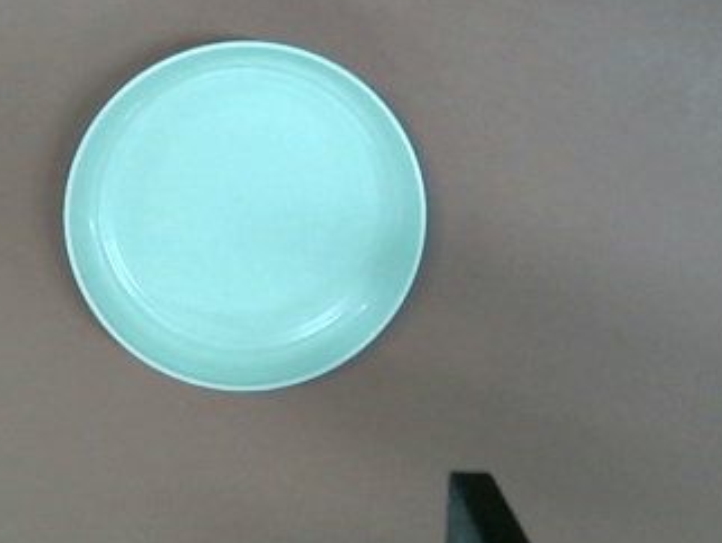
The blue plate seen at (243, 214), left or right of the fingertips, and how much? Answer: right by 6 mm
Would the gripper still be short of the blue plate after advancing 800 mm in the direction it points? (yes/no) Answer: no
